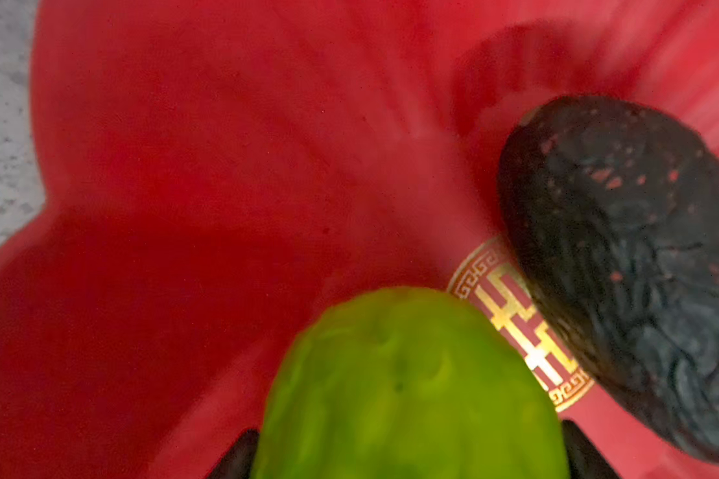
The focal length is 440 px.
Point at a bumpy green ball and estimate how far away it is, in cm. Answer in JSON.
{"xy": [412, 474], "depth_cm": 6.3}
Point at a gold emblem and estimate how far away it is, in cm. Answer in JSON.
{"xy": [485, 282], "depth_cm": 13.0}
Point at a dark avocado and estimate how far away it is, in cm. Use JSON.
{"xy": [666, 268], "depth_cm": 8.1}
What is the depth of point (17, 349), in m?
0.073
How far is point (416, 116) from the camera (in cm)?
11.2
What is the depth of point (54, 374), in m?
0.078
